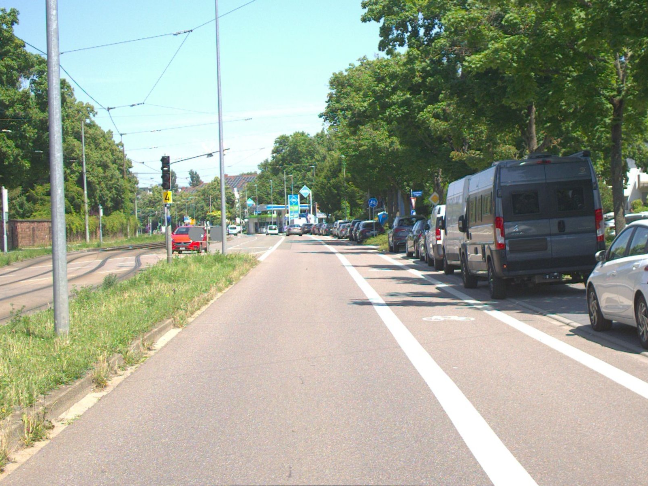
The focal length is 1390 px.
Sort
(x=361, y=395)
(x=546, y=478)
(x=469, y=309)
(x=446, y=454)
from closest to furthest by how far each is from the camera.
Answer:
(x=546, y=478), (x=446, y=454), (x=361, y=395), (x=469, y=309)

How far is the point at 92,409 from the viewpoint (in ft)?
37.6

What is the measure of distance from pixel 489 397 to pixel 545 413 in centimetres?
101

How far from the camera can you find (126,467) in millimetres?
8773

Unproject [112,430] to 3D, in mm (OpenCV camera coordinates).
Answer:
(-1574, 1385, 10335)

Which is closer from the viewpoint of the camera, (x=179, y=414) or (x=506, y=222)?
(x=179, y=414)

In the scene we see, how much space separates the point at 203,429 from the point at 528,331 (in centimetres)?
938

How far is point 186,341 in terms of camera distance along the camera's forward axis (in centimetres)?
1777

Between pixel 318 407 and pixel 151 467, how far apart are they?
9.44 feet

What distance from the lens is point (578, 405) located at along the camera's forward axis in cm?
1155

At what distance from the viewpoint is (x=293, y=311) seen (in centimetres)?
2317

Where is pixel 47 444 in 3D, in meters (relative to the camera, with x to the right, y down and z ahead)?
(-1.93, 1.39, 9.65)

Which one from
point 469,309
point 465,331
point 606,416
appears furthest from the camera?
point 469,309

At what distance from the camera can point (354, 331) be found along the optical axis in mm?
19269

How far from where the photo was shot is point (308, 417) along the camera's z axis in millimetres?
11002

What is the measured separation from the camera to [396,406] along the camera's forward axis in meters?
11.5

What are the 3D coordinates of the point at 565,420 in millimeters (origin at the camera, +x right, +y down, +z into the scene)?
(1867, 1364, 10741)

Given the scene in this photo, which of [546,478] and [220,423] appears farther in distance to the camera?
[220,423]

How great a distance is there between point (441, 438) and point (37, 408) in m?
2.91

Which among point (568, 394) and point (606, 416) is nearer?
point (606, 416)

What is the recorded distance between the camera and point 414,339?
1792cm

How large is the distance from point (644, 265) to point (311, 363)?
415 cm

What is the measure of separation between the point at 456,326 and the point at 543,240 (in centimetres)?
595
